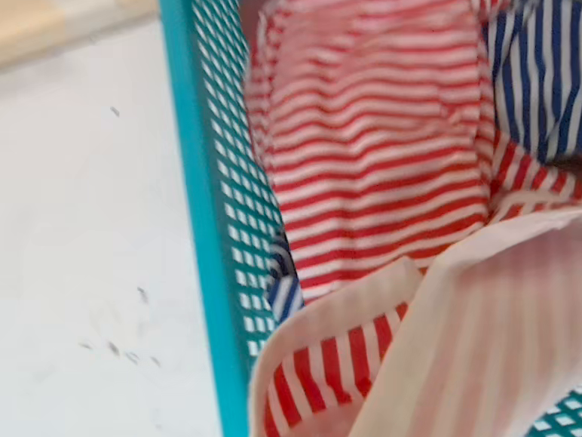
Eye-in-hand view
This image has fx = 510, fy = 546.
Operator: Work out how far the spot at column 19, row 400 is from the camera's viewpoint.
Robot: approx. 33 centimetres
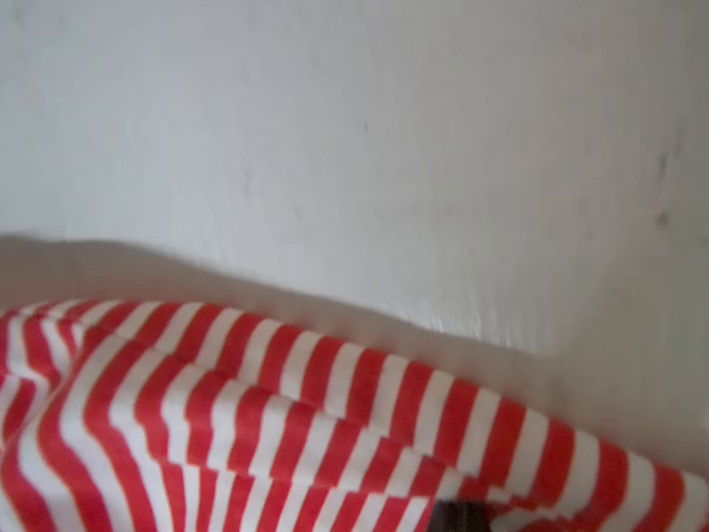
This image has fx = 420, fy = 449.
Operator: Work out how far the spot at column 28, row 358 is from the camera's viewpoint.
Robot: approx. 12 centimetres
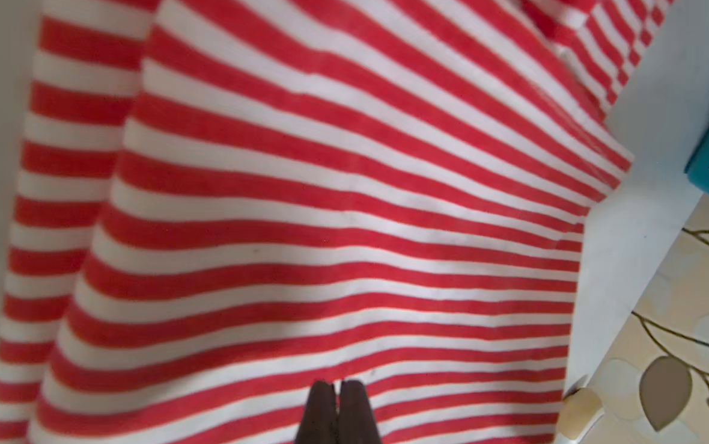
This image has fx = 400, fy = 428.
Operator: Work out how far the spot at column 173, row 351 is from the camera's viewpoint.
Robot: approx. 11 centimetres
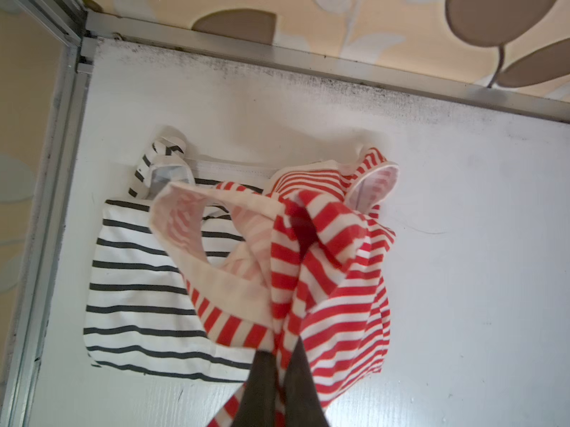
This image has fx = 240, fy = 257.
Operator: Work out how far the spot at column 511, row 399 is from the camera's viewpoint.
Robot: approx. 27 centimetres
